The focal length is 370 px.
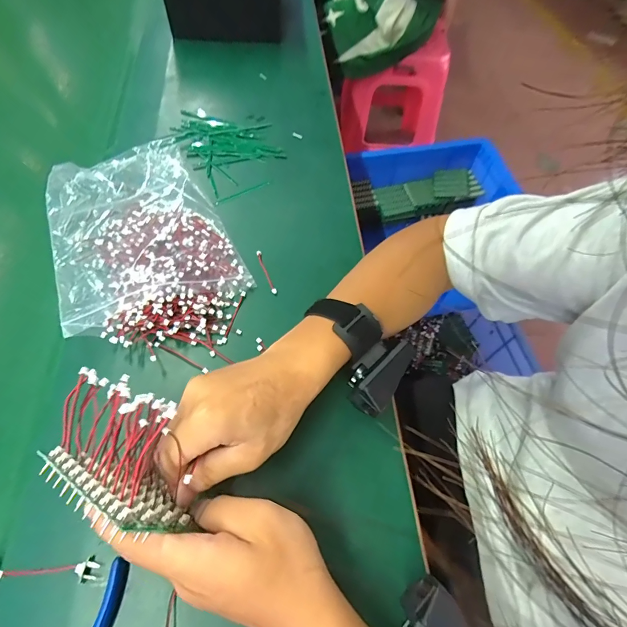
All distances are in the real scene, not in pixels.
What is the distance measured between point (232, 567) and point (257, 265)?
26.8 cm

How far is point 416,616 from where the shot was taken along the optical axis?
21.9 centimetres

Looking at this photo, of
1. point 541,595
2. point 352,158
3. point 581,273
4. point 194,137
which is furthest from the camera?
point 352,158

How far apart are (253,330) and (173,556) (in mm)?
196

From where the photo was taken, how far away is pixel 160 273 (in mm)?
349

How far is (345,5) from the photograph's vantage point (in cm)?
108.2

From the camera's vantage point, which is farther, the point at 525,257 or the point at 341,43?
the point at 341,43

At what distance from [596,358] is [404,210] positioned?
663mm

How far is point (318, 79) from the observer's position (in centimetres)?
56.0

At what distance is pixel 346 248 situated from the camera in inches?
16.41

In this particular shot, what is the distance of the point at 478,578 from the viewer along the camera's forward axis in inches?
15.36

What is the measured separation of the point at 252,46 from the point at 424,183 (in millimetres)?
501

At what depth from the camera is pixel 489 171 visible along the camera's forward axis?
906mm

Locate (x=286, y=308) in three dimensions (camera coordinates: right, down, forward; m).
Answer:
(-0.027, -0.005, 0.371)

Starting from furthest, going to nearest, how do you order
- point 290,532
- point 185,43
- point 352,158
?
point 352,158, point 185,43, point 290,532

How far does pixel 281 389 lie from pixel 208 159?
34.5 centimetres

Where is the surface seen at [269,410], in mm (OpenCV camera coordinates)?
(-29, 64, 243)

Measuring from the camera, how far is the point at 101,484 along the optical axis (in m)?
0.201

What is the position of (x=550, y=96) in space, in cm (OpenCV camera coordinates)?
(105.4, -96.5, 163.8)

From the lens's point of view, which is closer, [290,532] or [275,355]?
[290,532]

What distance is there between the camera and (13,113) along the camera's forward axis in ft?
4.902

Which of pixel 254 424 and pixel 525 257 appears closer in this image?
pixel 254 424
